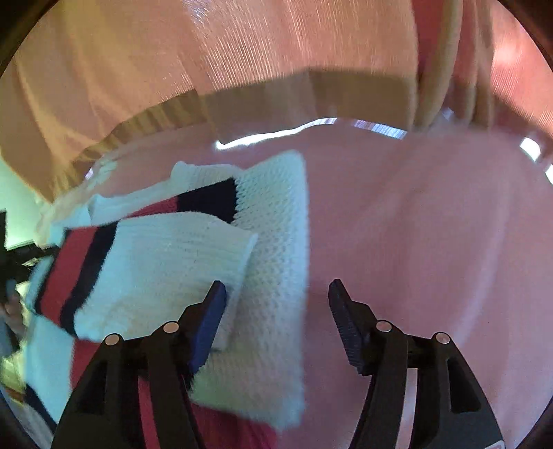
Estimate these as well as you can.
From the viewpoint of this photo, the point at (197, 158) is 23.5 centimetres away.
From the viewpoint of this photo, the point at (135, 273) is 12.8 centimetres away.
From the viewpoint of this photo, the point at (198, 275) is 12.2 centimetres away.
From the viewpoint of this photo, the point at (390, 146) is 17.7 centimetres away.
